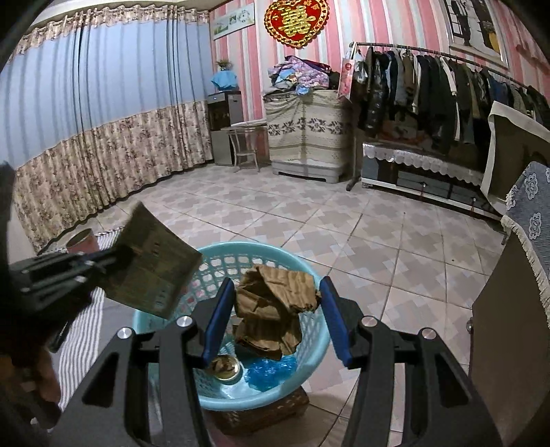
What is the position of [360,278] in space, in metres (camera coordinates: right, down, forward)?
(0.387, 0.241, 0.902)

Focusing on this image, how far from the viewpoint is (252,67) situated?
2.143m

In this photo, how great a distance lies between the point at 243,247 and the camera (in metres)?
0.333

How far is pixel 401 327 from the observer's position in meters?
0.647

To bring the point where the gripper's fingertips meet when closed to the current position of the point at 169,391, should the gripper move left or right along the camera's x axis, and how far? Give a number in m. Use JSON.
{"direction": "left", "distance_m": 0.030}

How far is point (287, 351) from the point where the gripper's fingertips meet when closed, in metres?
0.043

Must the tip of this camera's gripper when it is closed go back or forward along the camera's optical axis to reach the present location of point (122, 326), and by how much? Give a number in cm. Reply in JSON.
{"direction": "forward", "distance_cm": 8.3}

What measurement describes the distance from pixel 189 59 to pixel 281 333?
325.6 cm

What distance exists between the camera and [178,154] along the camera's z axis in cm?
250.0

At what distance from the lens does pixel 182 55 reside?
193.9 centimetres

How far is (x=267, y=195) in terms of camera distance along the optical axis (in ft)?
5.799

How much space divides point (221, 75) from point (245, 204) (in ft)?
6.410

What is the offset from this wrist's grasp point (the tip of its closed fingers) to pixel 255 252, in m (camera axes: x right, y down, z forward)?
(-0.033, 0.005, 0.201)

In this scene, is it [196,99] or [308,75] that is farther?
[196,99]

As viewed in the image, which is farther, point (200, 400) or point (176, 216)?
point (176, 216)

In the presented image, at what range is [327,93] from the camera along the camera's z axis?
4.894ft

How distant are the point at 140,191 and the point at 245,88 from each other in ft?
6.237

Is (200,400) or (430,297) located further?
(430,297)

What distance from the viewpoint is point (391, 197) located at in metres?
1.605

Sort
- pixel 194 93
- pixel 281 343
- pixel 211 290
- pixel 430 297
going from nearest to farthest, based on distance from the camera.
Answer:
pixel 281 343
pixel 211 290
pixel 430 297
pixel 194 93

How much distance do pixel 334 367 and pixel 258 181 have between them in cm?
181.5

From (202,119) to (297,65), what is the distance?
159.8 cm

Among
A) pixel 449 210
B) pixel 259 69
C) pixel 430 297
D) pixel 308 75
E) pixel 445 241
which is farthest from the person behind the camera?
pixel 259 69

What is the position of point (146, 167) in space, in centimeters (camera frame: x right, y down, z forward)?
(-160.8, -72.9, 221.5)

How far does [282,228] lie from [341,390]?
96.2 cm

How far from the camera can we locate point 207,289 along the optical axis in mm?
347

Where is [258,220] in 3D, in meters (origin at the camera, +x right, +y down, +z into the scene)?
(-0.116, -0.035, 1.404)
